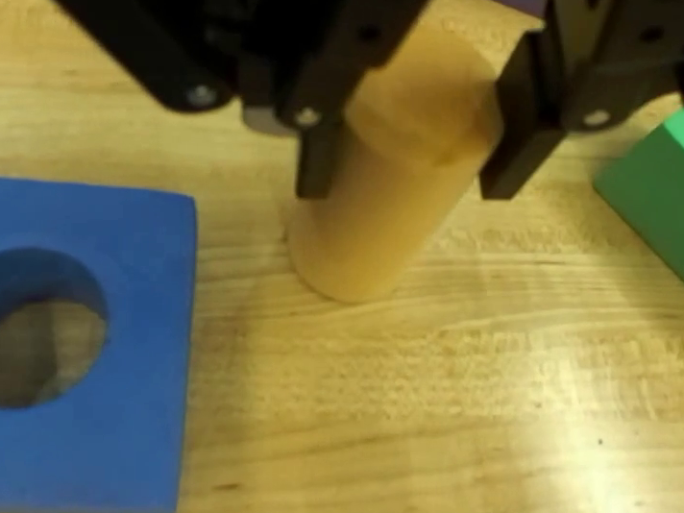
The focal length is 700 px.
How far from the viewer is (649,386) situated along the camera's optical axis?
22.4 cm

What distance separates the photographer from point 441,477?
7.72 inches

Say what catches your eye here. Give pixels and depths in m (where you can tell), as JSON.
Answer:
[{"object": "tabletop", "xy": [256, 421], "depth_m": 0.191}, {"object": "holed blue block", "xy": [12, 444], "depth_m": 0.139}, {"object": "cylinder block", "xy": [356, 252]}]

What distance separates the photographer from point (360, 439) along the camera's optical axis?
0.196 meters

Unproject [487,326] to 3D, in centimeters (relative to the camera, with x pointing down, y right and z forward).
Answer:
(2.1, 4.3, 22.1)

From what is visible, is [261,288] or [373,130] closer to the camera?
[373,130]

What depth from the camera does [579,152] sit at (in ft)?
0.858

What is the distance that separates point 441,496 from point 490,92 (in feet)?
0.350

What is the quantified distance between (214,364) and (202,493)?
3.4 cm

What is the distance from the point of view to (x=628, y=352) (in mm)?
228

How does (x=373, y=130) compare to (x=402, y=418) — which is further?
(x=402, y=418)

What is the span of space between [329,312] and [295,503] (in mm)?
55

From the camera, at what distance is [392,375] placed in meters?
0.207

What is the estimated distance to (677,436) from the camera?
0.218m

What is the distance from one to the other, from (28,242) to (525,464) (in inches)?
5.69

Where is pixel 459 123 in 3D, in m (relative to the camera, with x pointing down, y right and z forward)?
(-0.027, 0.024, 0.147)

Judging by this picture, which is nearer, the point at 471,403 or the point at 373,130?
the point at 373,130

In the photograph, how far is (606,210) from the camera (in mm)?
253
